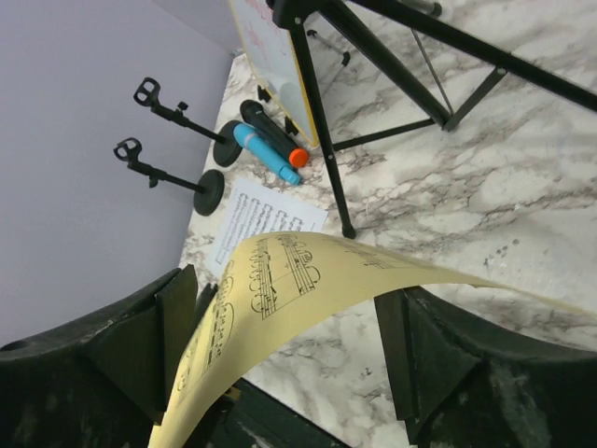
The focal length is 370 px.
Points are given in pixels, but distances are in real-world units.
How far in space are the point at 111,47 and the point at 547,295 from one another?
3.065 feet

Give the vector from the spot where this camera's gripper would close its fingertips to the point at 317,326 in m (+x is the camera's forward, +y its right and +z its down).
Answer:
(0.385, 0.030, 0.126)

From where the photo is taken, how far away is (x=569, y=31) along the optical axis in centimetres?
38.6

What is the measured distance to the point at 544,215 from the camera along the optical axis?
0.36 metres

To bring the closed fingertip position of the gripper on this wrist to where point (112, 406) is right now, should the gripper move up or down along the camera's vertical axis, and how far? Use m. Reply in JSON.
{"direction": "down", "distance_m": 0.021}

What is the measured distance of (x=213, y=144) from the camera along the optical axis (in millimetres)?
925

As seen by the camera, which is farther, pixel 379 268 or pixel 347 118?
pixel 347 118

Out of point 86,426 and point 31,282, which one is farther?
point 31,282

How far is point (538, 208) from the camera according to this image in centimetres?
36.5

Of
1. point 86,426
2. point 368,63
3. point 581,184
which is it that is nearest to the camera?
point 86,426

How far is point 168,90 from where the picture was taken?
35.56 inches

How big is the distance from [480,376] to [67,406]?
73 millimetres

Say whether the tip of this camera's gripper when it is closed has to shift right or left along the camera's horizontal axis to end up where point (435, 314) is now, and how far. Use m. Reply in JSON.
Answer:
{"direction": "right", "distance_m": 0.039}

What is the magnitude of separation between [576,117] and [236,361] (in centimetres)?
41.2

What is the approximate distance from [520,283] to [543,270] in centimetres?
2.4

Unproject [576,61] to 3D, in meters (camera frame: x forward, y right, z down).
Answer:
(0.374, 0.284, -0.171)

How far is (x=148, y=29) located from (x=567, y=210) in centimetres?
92.6

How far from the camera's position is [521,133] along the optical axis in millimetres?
394

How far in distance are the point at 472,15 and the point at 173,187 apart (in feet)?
2.40

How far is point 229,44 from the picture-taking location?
97.1 centimetres

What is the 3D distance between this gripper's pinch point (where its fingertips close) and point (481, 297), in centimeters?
31.0

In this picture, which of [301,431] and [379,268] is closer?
[379,268]

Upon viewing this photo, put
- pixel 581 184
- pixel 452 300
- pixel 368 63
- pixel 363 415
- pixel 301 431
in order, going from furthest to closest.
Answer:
1. pixel 368 63
2. pixel 301 431
3. pixel 363 415
4. pixel 452 300
5. pixel 581 184

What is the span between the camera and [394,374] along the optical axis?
0.12 m

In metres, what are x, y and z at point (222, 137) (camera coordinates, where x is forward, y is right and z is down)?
(0.827, -0.179, -0.201)

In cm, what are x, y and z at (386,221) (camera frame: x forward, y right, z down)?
(49.2, 11.4, -0.7)

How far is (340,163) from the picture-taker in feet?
1.91
